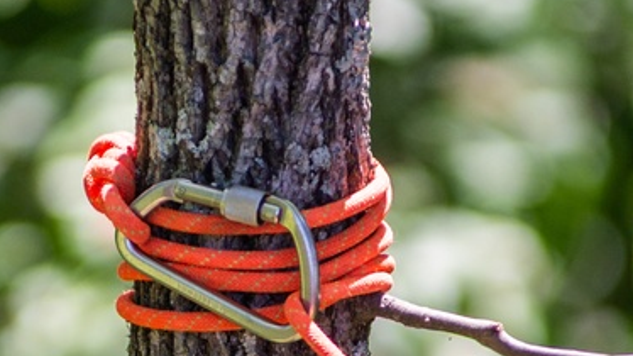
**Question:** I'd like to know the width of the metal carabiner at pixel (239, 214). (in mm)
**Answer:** 64 millimetres

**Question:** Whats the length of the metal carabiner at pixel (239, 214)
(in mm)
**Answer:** 100 millimetres

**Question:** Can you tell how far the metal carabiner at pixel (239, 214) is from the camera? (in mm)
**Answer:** 1032 millimetres

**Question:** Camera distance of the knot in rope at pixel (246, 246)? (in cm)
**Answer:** 106.3 centimetres

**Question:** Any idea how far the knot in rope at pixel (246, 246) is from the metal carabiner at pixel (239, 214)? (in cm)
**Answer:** 3.4 centimetres

